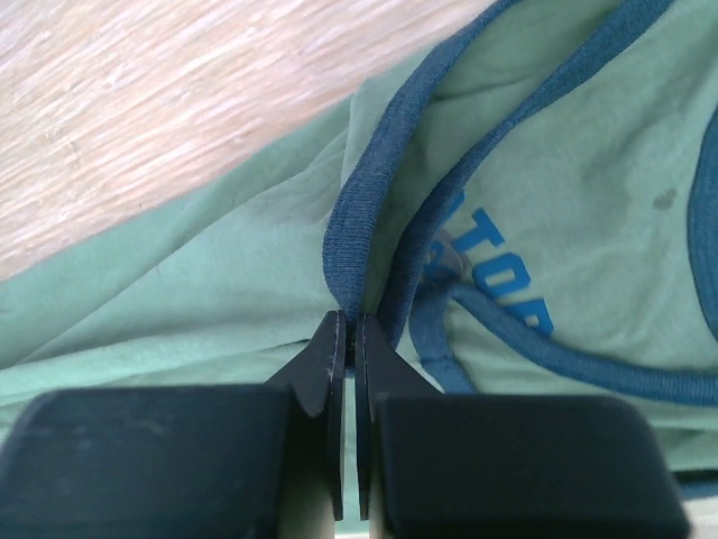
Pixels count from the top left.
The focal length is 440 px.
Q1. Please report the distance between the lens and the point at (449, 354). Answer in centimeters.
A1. Approximately 22 centimeters.

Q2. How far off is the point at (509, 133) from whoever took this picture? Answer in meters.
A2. Around 0.20 meters.

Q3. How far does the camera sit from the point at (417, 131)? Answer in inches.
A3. Approximately 8 inches.

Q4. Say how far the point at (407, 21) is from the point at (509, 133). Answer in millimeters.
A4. 72 millimeters or so.

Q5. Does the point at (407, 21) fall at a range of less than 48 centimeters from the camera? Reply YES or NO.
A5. YES

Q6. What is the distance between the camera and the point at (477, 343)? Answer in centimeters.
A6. That's 22 centimeters.

